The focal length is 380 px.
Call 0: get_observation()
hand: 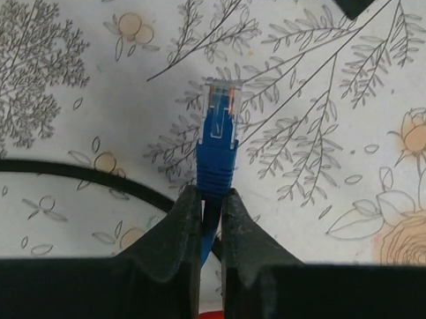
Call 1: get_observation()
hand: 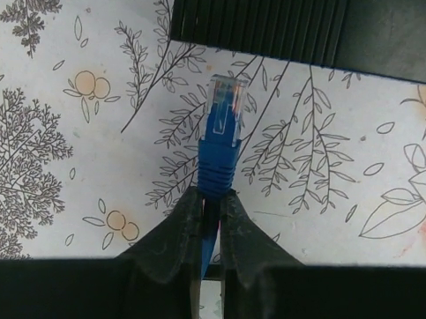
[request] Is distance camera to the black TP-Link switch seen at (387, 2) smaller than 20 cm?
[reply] Yes
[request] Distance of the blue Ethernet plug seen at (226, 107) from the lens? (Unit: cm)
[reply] 11.8 cm
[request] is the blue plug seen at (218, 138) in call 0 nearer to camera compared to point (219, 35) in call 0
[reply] Yes
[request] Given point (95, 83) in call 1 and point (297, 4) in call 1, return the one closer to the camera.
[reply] Point (297, 4) in call 1
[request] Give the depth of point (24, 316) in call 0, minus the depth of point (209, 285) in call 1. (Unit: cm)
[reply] -13.4 cm
